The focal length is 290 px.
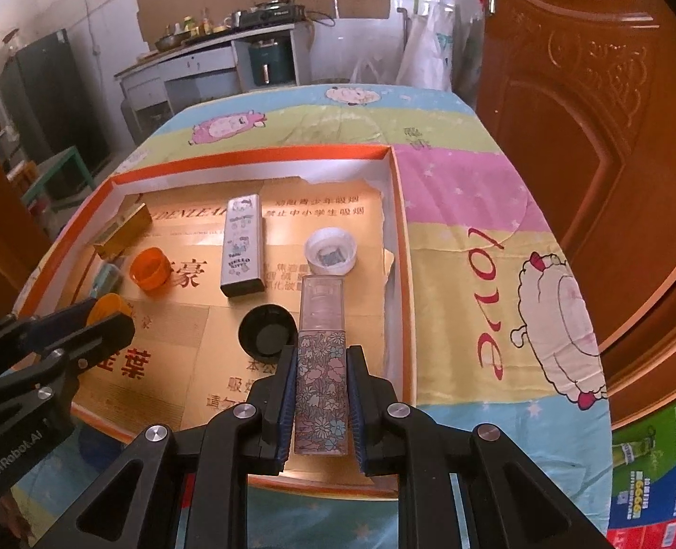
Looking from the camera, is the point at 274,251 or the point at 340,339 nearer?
the point at 340,339

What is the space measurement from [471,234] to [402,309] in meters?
0.10

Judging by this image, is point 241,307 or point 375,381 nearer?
point 375,381

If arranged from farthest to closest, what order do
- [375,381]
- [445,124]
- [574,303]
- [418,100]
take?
[418,100], [445,124], [574,303], [375,381]

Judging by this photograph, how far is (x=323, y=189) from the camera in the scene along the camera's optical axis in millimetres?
226

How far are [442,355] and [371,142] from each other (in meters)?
0.24

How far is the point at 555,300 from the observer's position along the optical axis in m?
0.16

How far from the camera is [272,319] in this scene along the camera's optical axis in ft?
0.48

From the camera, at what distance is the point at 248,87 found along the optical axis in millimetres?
1376

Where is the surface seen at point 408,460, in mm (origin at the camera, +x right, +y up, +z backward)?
(18, -45, -60)

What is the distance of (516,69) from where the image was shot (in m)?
0.50

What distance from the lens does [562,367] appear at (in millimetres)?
132

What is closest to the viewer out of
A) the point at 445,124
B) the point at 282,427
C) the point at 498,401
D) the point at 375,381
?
the point at 282,427

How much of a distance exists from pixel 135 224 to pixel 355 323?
204mm

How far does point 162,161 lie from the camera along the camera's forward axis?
0.31 meters

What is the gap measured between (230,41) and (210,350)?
164.1cm

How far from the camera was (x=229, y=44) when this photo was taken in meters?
1.11

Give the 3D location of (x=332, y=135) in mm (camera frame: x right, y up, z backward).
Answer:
(-5, 157, -304)

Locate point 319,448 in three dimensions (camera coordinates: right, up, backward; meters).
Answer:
(-0.006, -0.064, -0.094)

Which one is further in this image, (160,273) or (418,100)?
(418,100)

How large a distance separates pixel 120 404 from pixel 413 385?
0.539 ft

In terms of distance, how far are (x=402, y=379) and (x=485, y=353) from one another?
0.193 ft

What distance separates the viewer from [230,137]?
1.079 feet
